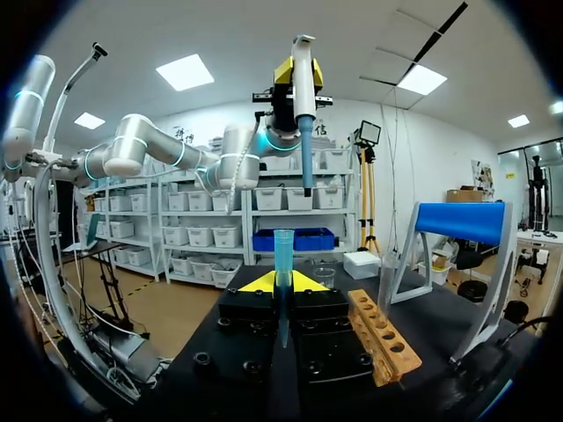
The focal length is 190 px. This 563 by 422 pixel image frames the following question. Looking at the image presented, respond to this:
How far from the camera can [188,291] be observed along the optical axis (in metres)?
1.835

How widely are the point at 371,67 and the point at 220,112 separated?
224.2cm

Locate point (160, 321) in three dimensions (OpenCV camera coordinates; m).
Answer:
(-1.131, 1.049, 1.147)

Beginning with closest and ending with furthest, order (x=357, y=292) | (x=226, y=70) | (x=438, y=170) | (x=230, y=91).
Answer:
(x=357, y=292) → (x=226, y=70) → (x=230, y=91) → (x=438, y=170)

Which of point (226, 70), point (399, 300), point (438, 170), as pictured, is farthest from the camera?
point (438, 170)

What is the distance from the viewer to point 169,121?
8.200 feet

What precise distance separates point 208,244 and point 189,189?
92.1 centimetres

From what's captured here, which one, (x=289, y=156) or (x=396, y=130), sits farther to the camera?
(x=396, y=130)

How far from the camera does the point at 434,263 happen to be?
1.607m

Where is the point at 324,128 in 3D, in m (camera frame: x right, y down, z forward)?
(0.552, -1.095, 2.445)

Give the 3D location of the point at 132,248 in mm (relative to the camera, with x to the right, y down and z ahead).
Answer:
(-2451, 684, 2163)

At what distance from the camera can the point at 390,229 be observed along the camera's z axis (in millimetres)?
2416

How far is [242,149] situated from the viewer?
0.422 meters

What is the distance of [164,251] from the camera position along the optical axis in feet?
6.537

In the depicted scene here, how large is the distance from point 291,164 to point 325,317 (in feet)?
6.526

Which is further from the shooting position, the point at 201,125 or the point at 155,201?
the point at 201,125

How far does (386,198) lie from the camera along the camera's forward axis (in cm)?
242.1

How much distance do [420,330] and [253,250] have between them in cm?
178.3

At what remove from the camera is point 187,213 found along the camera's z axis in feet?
6.397

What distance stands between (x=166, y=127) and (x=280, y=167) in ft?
7.438

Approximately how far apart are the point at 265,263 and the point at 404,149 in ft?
8.813

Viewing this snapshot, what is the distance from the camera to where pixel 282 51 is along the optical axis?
4.822 ft

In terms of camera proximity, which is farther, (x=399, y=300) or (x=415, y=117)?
(x=415, y=117)
